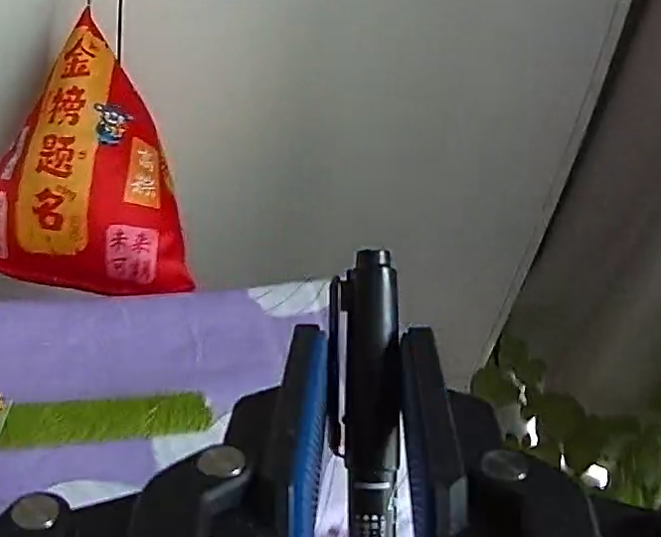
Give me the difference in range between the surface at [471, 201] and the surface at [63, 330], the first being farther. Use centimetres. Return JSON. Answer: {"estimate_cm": 37.1}
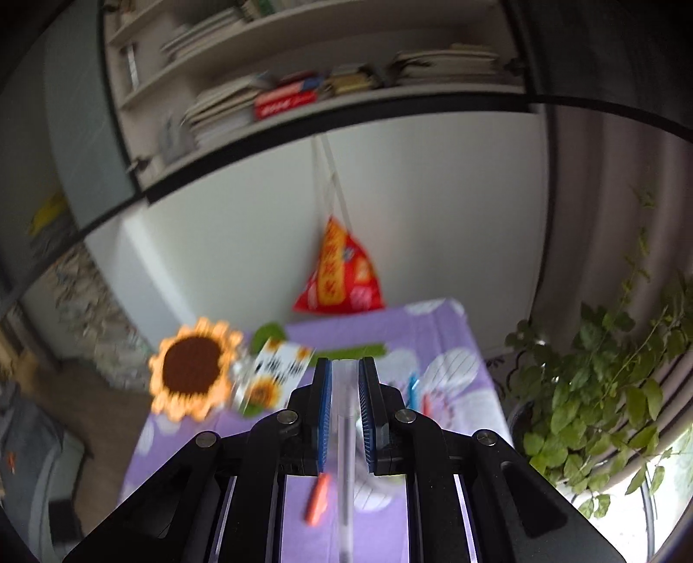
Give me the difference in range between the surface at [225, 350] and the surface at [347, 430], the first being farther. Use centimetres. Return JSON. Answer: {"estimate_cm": 28.7}
